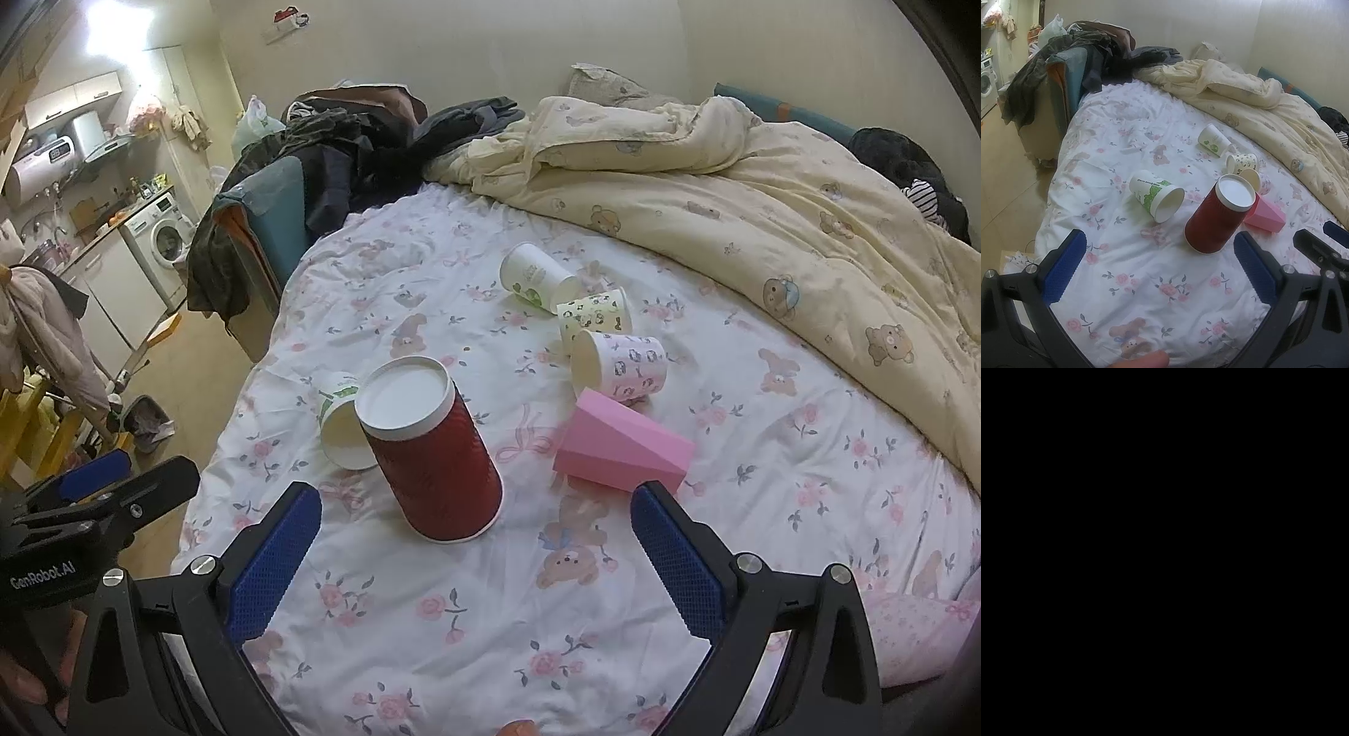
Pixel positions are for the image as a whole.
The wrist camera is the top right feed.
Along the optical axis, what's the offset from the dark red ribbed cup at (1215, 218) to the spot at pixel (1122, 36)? approximately 63.3 centimeters
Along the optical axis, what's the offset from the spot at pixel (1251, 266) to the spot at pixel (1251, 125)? approximately 45.2 centimeters
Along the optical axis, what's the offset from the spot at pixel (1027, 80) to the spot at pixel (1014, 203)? approximately 25.4 centimeters
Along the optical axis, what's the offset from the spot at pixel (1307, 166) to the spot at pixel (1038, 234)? approximately -19.9 centimeters
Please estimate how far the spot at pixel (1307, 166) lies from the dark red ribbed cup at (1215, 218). approximately 46.5 centimeters
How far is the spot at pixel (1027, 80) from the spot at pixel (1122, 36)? approximately 77.0 centimeters
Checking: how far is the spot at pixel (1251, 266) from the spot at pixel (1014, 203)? approximately 111.7 centimeters
